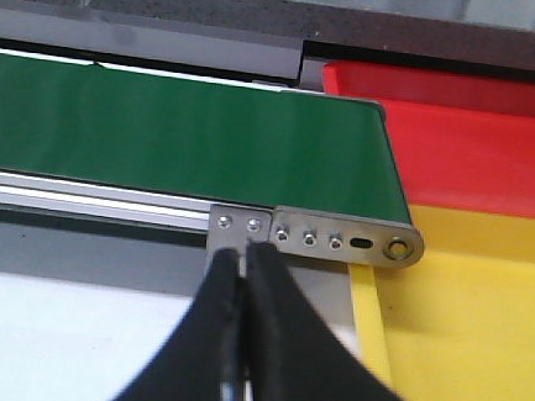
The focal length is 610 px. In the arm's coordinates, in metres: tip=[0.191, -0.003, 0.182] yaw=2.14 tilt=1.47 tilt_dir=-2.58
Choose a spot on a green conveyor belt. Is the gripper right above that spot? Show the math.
Green conveyor belt: pixel (121, 128)
Going straight down, the gripper lands: below the picture
Error right in the picture ≈ -0.071 m
Error up in the picture ≈ 0.249 m
Picture right, in the arm's axes = (cos(yaw), sin(yaw)) = (cos(2.14), sin(2.14)) = (-0.539, 0.842)
Picture up, in the arm's axes = (-sin(yaw), cos(yaw)) = (-0.842, -0.539)
Move = error right × picture right + error up × picture up = -0.071 × (-0.539, 0.842) + 0.249 × (-0.842, -0.539) = (-0.171, -0.194) m
Target = tip + move = (0.191, -0.003) + (-0.171, -0.194) = (0.020, -0.197) m
Length of the move = √((-0.171)² + (-0.194)²) = 0.259 m
Lined up (within 0.02 m)? 0.259 ≥ 0.02, so no
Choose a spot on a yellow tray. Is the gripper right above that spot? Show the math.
Yellow tray: pixel (505, 333)
Going straight down, the gripper lands: below the picture
Error right in the picture ≈ 0.164 m
Error up in the picture ≈ 0.175 m
Picture right, in the arm's axes = (cos(yaw), sin(yaw)) = (cos(2.14), sin(2.14)) = (-0.539, 0.842)
Picture up, in the arm's axes = (-sin(yaw), cos(yaw)) = (-0.842, -0.539)
Move = error right × picture right + error up × picture up = 0.164 × (-0.539, 0.842) + 0.175 × (-0.842, -0.539) = (-0.236, 0.044) m
Target = tip + move = (0.191, -0.003) + (-0.236, 0.044) = (-0.045, 0.041) m
Length of the move = √((-0.236)² + 0.044²) = 0.240 m
Lined up (within 0.02 m)? 0.240 ≥ 0.02, so no
